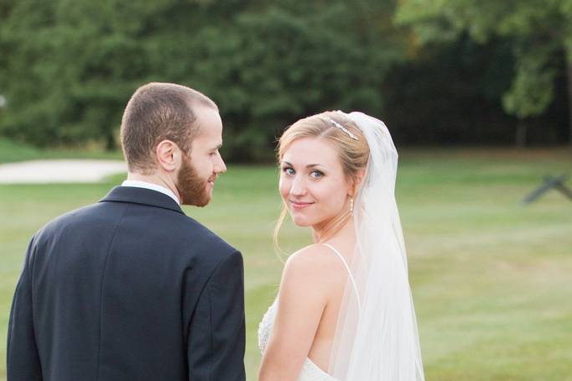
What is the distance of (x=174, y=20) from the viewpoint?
3660cm

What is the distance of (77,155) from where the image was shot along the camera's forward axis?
3322 cm

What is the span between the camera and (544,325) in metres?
9.17

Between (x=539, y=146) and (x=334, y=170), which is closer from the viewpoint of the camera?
(x=334, y=170)

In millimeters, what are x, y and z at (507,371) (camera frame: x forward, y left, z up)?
(7488, -1770, -1448)

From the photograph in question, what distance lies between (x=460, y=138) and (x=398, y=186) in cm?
2144

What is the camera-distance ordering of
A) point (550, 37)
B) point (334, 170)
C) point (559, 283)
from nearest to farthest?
point (334, 170) < point (559, 283) < point (550, 37)

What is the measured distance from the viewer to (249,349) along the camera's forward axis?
328 inches

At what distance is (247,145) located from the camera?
36752 millimetres

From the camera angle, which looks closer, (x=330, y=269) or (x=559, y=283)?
(x=330, y=269)

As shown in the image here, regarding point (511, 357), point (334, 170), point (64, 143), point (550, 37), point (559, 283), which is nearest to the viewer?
point (334, 170)

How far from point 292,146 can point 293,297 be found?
531 millimetres

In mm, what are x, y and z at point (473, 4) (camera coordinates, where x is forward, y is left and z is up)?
(24823, -4955, 4912)

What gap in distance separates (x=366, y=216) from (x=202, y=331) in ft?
3.03

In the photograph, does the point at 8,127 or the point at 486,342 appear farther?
the point at 8,127

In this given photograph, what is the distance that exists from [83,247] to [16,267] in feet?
34.3

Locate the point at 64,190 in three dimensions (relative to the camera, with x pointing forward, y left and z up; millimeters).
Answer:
(22556, 5391, 11)

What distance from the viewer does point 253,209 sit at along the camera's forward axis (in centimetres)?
1919

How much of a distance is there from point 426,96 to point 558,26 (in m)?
18.6

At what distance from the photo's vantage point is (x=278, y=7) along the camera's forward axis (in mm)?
35748

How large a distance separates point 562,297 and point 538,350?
256 cm

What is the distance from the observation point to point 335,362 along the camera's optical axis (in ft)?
9.71

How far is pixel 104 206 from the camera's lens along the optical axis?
2.55m
